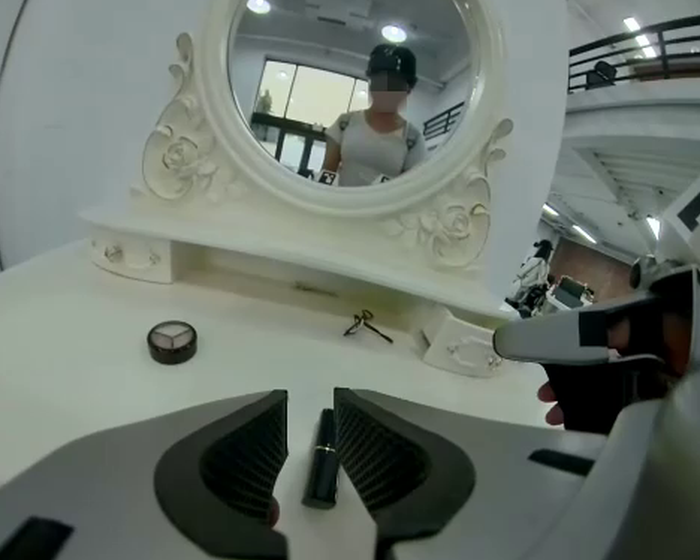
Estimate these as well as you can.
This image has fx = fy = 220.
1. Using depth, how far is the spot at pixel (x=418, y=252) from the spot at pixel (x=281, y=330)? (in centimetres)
28.2 cm.
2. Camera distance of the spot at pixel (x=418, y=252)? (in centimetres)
42.0 cm.
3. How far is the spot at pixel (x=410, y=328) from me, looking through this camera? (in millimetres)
379 mm.
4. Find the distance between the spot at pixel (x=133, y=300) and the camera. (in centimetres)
21.4 cm.
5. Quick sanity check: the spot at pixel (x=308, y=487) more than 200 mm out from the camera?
No.
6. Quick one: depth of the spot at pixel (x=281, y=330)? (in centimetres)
27.8 cm.
